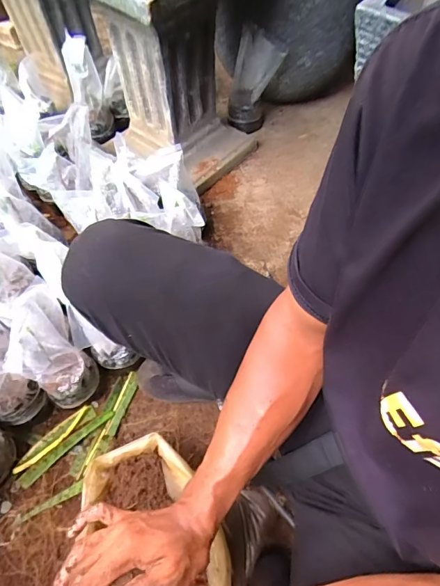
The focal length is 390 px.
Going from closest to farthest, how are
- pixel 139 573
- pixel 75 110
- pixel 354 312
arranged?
pixel 354 312
pixel 139 573
pixel 75 110

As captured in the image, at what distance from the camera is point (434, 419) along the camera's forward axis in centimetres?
23.6

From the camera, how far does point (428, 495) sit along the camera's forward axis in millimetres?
293

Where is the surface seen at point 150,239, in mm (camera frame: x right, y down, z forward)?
(-73, -57, 407)

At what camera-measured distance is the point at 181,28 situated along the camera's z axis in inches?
29.77

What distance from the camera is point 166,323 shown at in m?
0.402

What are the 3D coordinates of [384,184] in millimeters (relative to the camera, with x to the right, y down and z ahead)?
(99, -65, 232)

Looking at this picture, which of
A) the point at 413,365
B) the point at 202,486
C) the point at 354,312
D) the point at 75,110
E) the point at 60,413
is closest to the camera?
the point at 413,365

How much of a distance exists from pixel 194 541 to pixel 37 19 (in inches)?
47.85

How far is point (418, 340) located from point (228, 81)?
1.337 metres

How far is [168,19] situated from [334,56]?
1.710ft

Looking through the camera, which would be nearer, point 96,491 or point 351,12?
point 96,491

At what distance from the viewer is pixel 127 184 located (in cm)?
75.0

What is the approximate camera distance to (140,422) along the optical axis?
0.698m

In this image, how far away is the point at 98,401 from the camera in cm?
71.4

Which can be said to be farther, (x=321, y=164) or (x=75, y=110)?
(x=321, y=164)

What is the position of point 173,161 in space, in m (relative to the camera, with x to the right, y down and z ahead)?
(-0.086, -0.245, 0.720)

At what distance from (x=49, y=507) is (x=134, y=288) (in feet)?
1.482

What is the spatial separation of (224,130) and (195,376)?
2.565 ft

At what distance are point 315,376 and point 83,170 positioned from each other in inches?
27.08

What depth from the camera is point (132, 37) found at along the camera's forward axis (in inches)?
29.64

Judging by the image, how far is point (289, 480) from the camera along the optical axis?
1.518ft

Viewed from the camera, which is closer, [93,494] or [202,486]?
[202,486]
